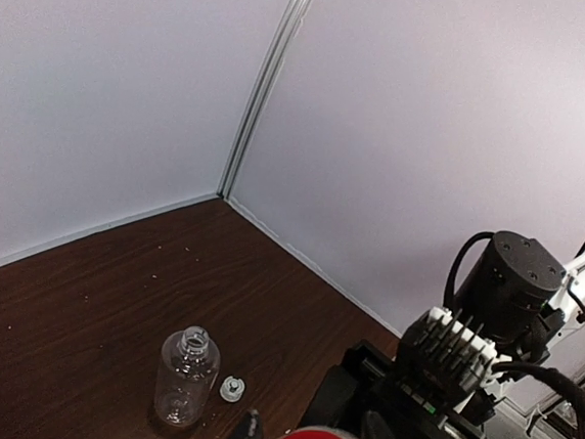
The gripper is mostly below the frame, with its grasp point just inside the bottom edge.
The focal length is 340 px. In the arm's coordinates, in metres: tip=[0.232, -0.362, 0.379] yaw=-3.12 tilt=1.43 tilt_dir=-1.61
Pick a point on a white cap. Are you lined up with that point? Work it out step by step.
White cap: pixel (232, 388)
Going straight down, the gripper lands at: (311, 427)
Offset right in the image ≈ 0.019 m (as if seen from straight overhead; perspective puts the point's pixel left of the landing spot)
Offset up in the image ≈ 0.229 m
Image right, in the arm's axes = (cos(yaw), sin(yaw)) = (cos(-3.12), sin(-3.12)) = (-1.000, -0.022)
Image up, in the arm's axes = (-sin(yaw), cos(yaw)) = (0.022, -1.000)
Move = offset right × image right + offset up × image up = 0.019 × (-1.000, -0.022) + 0.229 × (0.022, -1.000) = (-0.014, -0.229) m
New position = tip + move = (0.232, -0.362) + (-0.014, -0.229) = (0.218, -0.591) m
Distance to move = √((-0.014)² + (-0.229)²) = 0.229 m
Lined up (within 0.02 m)? 0.229 ≥ 0.02, so no
